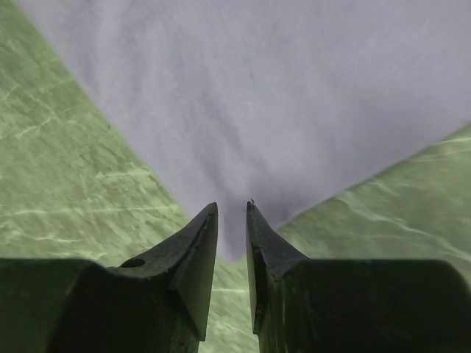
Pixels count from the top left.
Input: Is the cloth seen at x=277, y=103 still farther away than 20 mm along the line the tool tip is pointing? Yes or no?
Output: yes
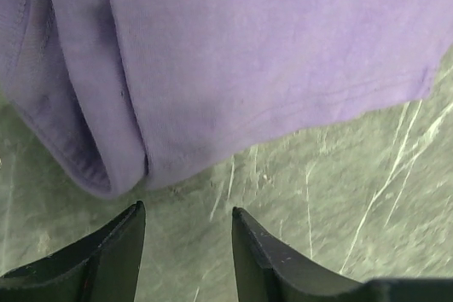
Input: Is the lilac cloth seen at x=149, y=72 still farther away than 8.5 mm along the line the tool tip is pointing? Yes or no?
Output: yes
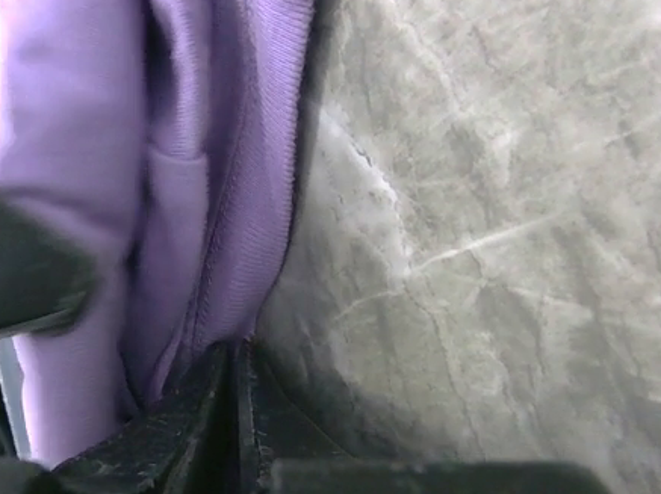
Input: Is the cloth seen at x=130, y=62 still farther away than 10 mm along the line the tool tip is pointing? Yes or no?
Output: yes
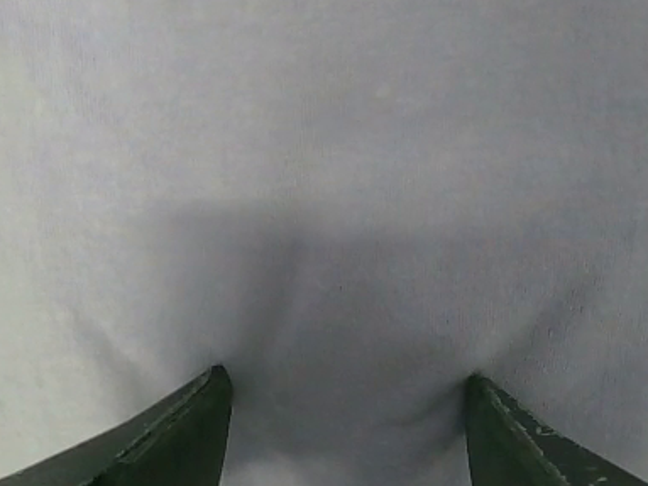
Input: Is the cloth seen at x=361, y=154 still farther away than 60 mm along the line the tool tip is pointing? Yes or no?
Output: no
